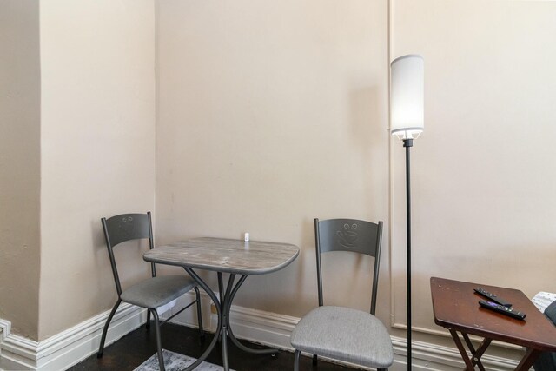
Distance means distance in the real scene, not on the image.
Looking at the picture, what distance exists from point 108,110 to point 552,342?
2690 millimetres

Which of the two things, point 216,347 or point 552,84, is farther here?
point 216,347

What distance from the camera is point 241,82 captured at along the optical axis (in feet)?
6.42

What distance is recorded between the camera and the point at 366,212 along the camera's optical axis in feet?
5.42

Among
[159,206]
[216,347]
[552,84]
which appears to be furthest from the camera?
[159,206]

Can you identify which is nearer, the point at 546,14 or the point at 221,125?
the point at 546,14

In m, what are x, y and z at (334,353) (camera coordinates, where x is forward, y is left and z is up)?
(1.07, -0.24, -0.72)

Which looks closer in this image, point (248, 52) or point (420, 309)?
point (420, 309)

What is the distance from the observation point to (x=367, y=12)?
5.32ft

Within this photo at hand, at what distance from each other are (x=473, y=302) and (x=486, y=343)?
230 mm

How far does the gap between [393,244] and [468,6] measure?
1443 mm

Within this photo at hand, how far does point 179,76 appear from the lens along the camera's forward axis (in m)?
2.18

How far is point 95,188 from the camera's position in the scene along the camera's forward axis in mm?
1825

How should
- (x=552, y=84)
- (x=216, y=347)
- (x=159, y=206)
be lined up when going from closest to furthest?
1. (x=552, y=84)
2. (x=216, y=347)
3. (x=159, y=206)

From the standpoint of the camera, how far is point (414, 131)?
1315mm

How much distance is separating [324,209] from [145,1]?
7.66 feet

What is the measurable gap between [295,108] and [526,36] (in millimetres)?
1306

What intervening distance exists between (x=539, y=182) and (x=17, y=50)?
3110mm

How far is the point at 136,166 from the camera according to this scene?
2137 millimetres

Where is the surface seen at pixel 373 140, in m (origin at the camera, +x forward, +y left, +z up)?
(1.63, -0.62, 0.29)

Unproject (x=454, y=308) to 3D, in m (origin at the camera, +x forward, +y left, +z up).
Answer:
(1.05, -0.74, -0.52)

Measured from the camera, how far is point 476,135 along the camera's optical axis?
4.66 feet

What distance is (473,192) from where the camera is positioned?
1432mm
